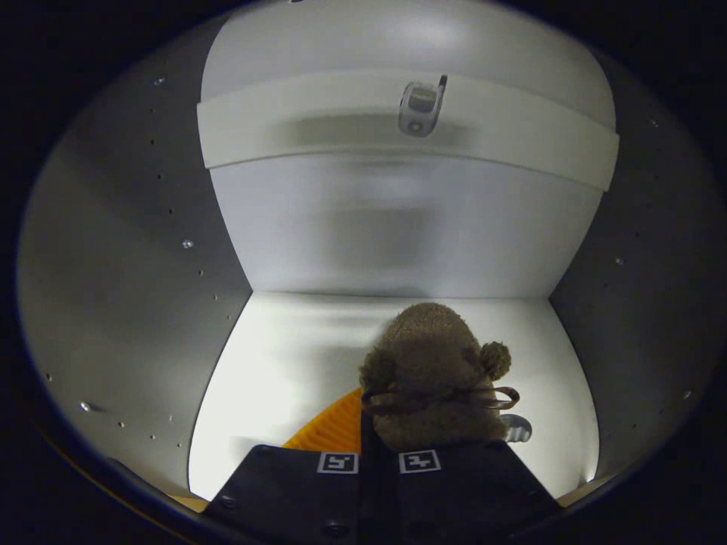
Compare the cross rail @ column 313, row 129 with the shoe cabinet @ column 419, row 227: which one is closer to the camera?
Options: the cross rail | the shoe cabinet
Answer:
the cross rail
Quick one: depth of the point at column 198, row 144?
Options: 135 mm | 92 mm
Answer:
135 mm
How far away from the viewer does the point at column 268, row 260 sit?
Options: 219 mm | 121 mm | 393 mm | 68 mm
Answer:
219 mm
What's the 3D distance the point at column 268, row 260 to the shoe cabinet @ column 419, row 227?
Options: 25 mm | 78 mm | 138 mm | 45 mm
Answer:
138 mm
I'm wondering how far the cross rail @ column 313, row 129 is from the point at column 529, row 257.
Options: 213 mm | 101 mm
Answer:
213 mm
If I drew a straight line from the orange sole @ column 336, row 428 to the point at column 315, row 387, how long would it be?
Options: 173 mm | 81 mm | 368 mm
Answer:
81 mm
What's the as-the-crow-flies distance from the point at column 198, row 144 to the point at column 292, row 333?
Options: 203 mm | 341 mm | 121 mm | 72 mm
Answer:
203 mm
Give me the depth of the orange sole @ column 336, row 428.
Options: 34 mm | 55 mm | 144 mm | 89 mm
Answer:
89 mm
